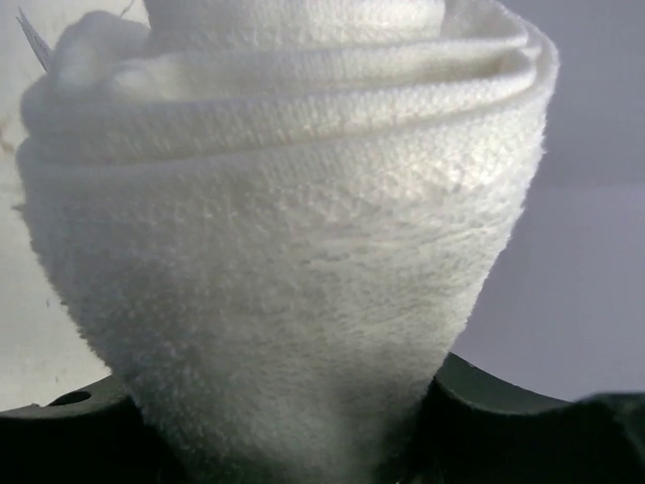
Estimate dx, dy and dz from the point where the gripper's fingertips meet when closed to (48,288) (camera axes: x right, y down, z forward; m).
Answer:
(-0.211, 0.010, 0.155)

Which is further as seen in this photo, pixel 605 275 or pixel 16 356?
pixel 605 275

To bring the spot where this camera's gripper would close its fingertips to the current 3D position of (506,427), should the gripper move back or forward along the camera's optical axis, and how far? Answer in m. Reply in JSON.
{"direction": "back", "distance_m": 0.103}

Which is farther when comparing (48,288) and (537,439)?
(48,288)

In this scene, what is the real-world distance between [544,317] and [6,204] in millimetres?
881

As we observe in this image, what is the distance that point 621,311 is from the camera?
74.1 cm

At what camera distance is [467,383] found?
7.7 centimetres

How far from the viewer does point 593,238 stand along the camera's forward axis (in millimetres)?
788

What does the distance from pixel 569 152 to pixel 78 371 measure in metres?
0.751

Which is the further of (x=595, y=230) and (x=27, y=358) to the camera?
(x=595, y=230)

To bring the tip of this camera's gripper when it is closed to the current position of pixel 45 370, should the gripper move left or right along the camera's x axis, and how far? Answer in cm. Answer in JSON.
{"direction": "left", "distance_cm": 21.5}

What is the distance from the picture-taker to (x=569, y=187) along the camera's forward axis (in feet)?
2.615

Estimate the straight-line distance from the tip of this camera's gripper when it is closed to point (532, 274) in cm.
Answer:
82.2

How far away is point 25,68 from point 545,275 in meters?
0.889

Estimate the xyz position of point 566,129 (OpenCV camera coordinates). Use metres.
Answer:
(0.361, -0.176, 0.590)

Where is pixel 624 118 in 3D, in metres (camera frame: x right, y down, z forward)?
(0.406, -0.174, 0.534)

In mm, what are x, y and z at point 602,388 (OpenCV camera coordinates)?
(518, 272, 736)

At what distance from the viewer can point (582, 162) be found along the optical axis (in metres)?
0.682

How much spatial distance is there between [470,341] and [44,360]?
0.798 metres

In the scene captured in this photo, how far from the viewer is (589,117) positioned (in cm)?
54.7

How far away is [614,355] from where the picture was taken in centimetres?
73.5

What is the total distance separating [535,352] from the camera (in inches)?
31.77

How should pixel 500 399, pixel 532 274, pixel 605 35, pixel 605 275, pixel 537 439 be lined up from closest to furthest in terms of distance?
pixel 537 439
pixel 500 399
pixel 605 35
pixel 605 275
pixel 532 274

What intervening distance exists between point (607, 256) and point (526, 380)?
0.973ft

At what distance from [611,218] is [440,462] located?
0.898 metres

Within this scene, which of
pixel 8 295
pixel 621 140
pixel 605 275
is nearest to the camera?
pixel 8 295

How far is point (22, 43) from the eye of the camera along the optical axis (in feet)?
0.919
